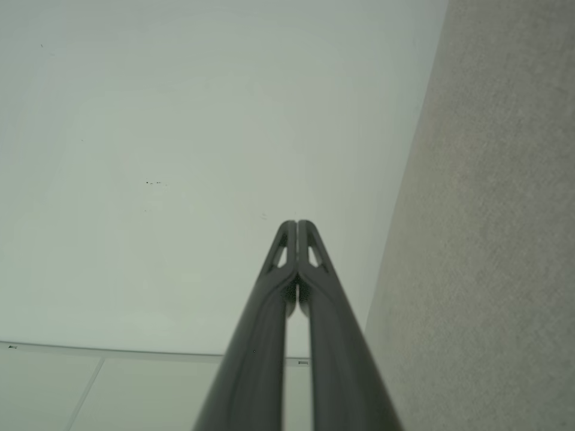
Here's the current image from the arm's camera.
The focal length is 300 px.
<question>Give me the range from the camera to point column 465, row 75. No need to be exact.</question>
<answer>about 226 millimeters</answer>
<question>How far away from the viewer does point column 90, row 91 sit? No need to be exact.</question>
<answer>about 557 millimeters</answer>
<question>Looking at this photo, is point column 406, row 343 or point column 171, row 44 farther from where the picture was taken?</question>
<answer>point column 171, row 44</answer>
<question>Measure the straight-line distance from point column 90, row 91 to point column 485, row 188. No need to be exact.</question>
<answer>about 667 millimeters</answer>
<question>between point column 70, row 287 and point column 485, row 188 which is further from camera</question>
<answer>point column 70, row 287</answer>
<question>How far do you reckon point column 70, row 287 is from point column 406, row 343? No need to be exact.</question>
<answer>about 968 millimeters</answer>
